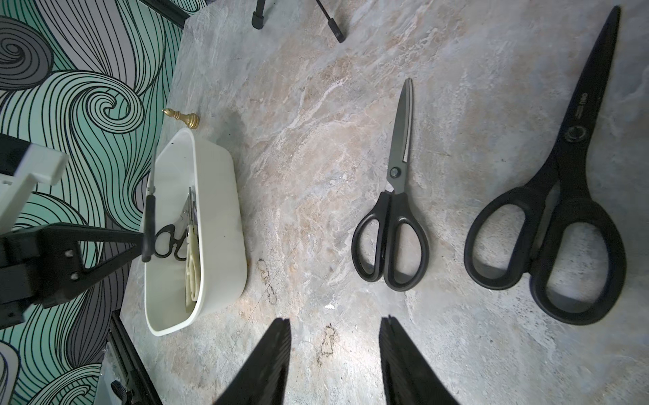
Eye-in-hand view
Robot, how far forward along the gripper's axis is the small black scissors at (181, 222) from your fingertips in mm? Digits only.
265
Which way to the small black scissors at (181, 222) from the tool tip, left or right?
left
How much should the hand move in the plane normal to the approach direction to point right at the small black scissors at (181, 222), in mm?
left by 256; down by 117
